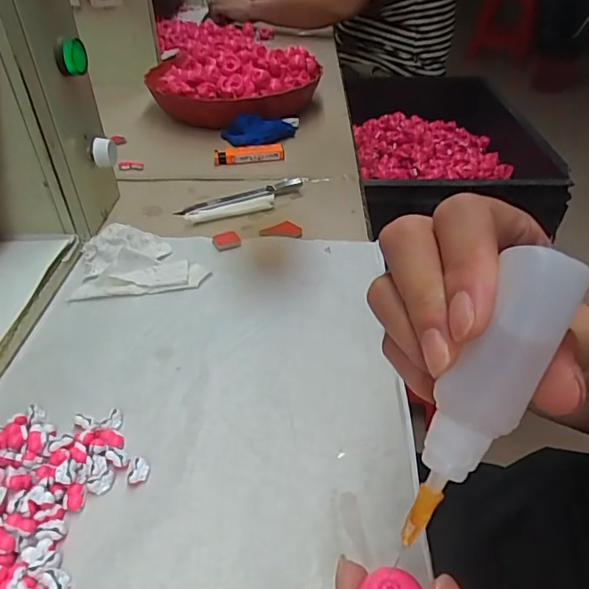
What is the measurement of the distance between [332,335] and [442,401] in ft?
0.705

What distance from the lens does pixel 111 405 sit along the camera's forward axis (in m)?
0.318

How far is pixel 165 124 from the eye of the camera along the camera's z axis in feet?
2.204

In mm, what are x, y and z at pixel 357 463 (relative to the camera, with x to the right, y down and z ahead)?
(34, 92, 278)

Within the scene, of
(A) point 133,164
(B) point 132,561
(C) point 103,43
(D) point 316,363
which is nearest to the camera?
(B) point 132,561

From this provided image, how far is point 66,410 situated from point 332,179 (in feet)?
1.157

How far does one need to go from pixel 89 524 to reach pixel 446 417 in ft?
0.670

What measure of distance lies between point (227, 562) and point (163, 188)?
0.395 m

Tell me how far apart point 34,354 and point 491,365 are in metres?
0.318

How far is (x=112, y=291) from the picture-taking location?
0.399 metres

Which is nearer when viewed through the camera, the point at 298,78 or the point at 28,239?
the point at 28,239

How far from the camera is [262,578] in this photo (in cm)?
23.6

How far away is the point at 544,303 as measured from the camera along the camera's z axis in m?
0.128

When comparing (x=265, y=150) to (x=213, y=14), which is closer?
(x=265, y=150)

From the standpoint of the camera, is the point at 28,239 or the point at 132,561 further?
the point at 28,239

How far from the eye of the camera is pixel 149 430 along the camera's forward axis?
298 millimetres

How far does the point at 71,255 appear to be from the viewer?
0.421 meters

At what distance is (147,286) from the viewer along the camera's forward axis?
404 millimetres

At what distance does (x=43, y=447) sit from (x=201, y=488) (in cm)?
9.3

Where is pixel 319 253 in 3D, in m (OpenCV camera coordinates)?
(0.022, -0.035, 0.437)

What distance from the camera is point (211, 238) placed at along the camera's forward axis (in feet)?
1.498

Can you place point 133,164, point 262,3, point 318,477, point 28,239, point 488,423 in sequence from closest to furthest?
point 488,423, point 318,477, point 28,239, point 133,164, point 262,3

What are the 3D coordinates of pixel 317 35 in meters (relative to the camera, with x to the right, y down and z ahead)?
(0.047, -0.535, 1.052)
